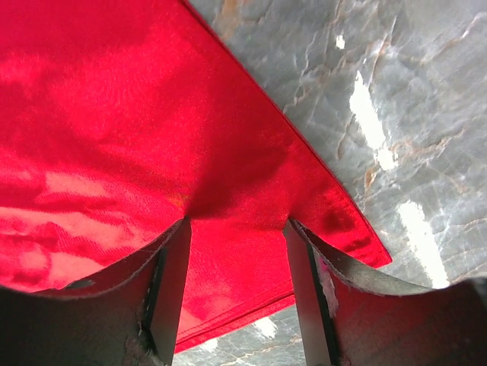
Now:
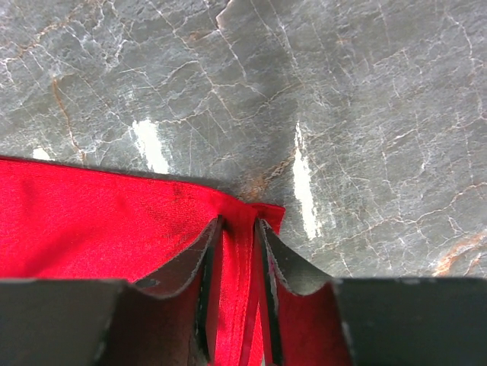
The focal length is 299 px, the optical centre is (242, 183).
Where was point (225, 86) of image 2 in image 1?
out of view
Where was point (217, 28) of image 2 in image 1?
out of view
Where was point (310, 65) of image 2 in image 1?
out of view
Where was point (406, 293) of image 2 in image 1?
on the gripper
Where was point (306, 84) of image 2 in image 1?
out of view
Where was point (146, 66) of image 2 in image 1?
out of view
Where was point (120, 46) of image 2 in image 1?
out of view
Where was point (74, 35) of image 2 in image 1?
out of view
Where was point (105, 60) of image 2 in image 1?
out of view
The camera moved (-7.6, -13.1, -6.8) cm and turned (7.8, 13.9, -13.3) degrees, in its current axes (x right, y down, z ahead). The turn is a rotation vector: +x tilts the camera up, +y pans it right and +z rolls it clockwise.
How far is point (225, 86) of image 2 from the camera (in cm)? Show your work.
Same point in image 1: out of view, so can't triangulate
Depth by eye ≈ 12.9 cm
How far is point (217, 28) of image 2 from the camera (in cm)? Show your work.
Same point in image 1: out of view, so can't triangulate
Depth by eye ≈ 12.0 cm
